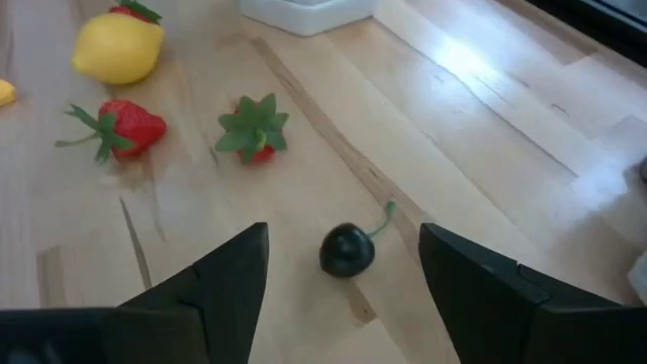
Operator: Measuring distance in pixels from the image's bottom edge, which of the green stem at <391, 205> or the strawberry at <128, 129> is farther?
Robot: the strawberry
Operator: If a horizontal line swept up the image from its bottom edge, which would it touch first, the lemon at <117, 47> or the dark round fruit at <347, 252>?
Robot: the dark round fruit
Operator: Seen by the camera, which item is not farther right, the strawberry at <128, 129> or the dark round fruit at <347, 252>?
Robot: the strawberry
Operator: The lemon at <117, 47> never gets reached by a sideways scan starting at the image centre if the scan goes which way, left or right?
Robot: right
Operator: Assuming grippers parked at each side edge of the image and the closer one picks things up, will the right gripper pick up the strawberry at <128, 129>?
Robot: no
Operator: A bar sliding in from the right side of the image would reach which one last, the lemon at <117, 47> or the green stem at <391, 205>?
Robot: the lemon
